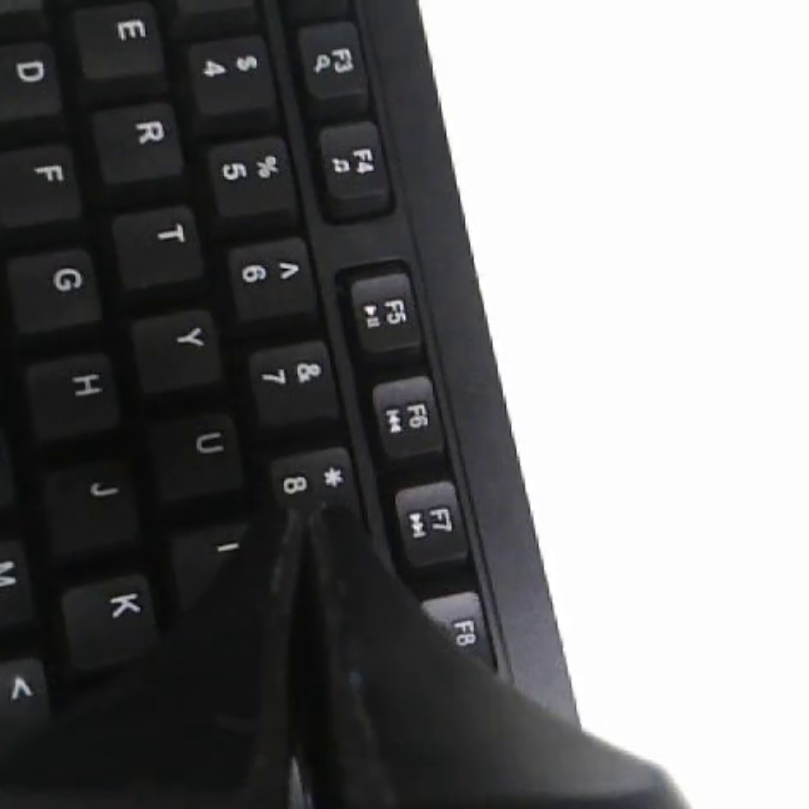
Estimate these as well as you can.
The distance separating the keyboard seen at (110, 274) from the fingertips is 6.8 centimetres.
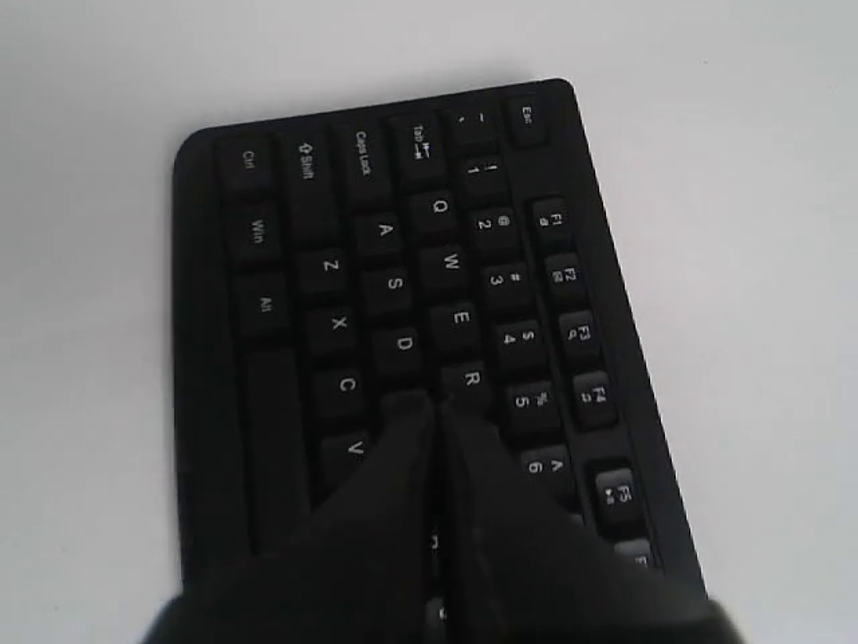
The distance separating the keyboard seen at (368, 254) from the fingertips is 10.2 centimetres.
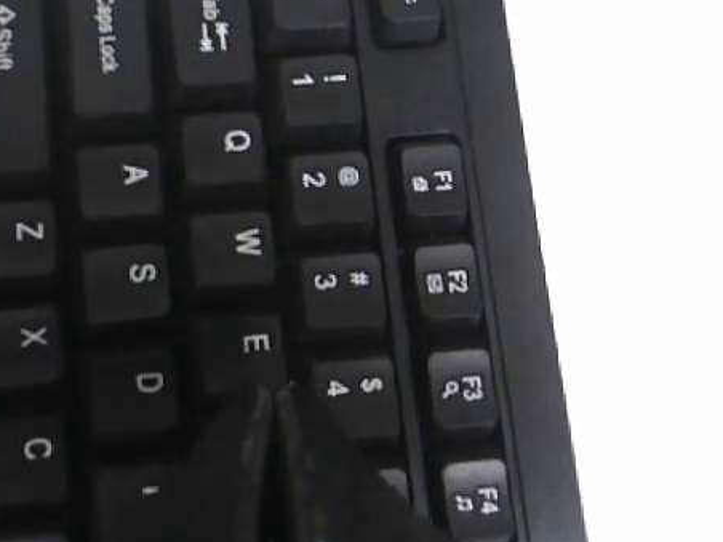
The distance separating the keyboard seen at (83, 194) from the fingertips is 5.9 centimetres.
